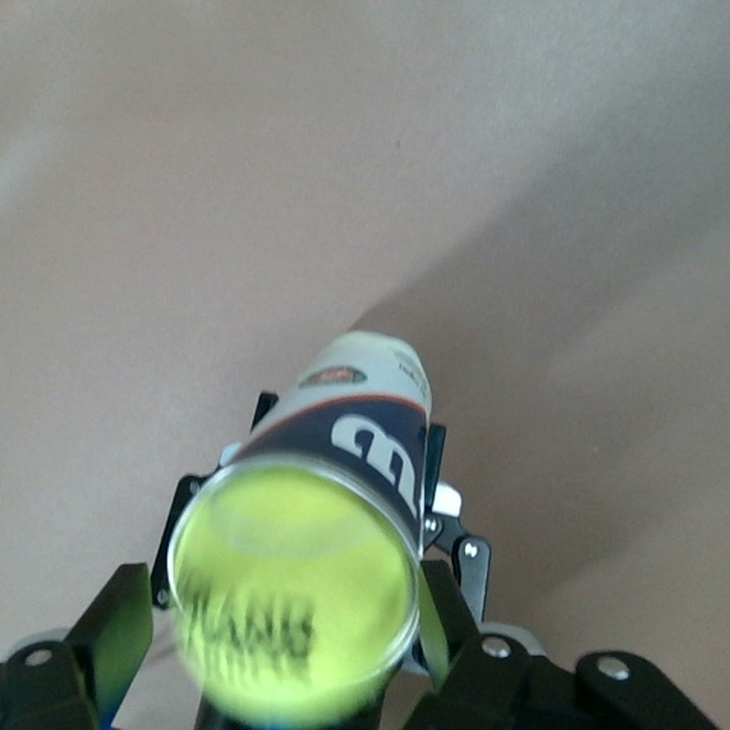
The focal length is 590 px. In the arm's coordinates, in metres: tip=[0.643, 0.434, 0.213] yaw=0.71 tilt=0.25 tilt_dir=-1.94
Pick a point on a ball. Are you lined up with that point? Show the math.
Ball: at (297, 610)
Going straight down, the gripper lands at: (284, 581)
Error right in the image ≈ 0.012 m
Error up in the image ≈ 0.014 m (measured parallel to the ground, though from here the point appears below the landing spot)
Image right, in the arm's axes = (cos(yaw), sin(yaw)) = (cos(0.71), sin(0.71)) = (0.758, 0.652)
Image up, in the arm's axes = (-sin(yaw), cos(yaw)) = (-0.652, 0.758)
Move = error right × image right + error up × image up = 0.012 × (0.758, 0.652) + 0.014 × (-0.652, 0.758) = (0.000, 0.018) m
Goal = tip + move = (0.643, 0.434) + (0.000, 0.018) = (0.643, 0.452) m
Distance to move = √(0.000² + 0.018²) = 0.018 m
Lined up (within 0.02 m)? 0.018 < 0.02, so yes
